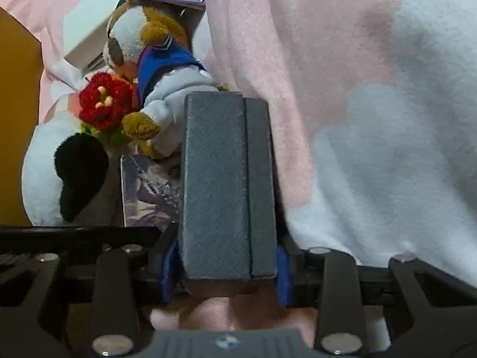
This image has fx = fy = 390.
Input: If the dog were pushed directly toward the centre of the photo, which way would it move in the image, right or left?
[A] right
[B] left
Output: A
Input: After mirroring the image left-to-right, is the dog on the left or right side?
[A] left
[B] right
Output: B
